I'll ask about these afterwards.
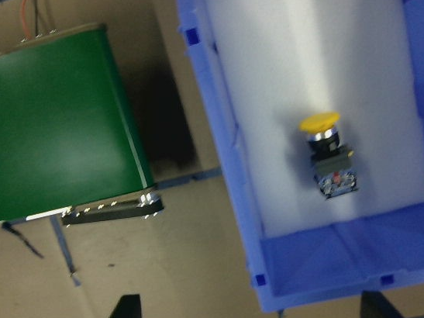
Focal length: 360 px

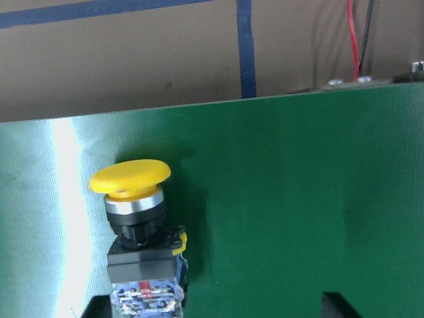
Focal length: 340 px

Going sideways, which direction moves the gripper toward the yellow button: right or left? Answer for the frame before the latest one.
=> right
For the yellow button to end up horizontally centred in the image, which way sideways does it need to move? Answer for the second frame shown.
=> right
